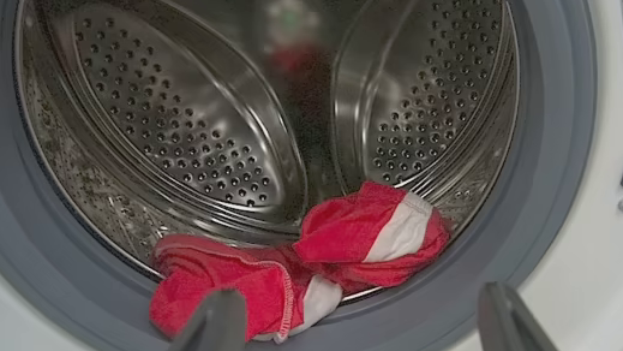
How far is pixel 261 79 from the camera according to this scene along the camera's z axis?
25.55 inches

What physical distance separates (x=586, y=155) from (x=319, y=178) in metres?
0.411

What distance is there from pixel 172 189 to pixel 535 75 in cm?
46.6

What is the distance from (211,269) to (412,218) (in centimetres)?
13.7

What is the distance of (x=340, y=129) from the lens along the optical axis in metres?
0.650

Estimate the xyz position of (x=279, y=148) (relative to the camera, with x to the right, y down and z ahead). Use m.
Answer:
(-0.035, -0.030, 0.668)

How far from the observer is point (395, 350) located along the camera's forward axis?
1.135 ft

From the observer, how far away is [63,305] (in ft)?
1.065

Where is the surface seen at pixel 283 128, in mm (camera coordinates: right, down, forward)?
(-30, -53, 664)

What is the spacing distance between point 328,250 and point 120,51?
33.2cm

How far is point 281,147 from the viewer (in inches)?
26.32

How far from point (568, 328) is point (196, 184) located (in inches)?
17.54

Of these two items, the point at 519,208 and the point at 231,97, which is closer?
the point at 519,208

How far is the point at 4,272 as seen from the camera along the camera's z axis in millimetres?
312

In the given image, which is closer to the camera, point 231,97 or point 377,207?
point 377,207

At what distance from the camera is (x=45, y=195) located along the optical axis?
0.342 meters

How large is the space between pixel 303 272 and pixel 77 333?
149 mm

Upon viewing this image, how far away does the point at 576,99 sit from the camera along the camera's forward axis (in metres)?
0.275

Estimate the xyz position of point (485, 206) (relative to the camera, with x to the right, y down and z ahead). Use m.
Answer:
(0.106, 0.018, 0.342)

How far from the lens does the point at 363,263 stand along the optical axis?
0.394 m
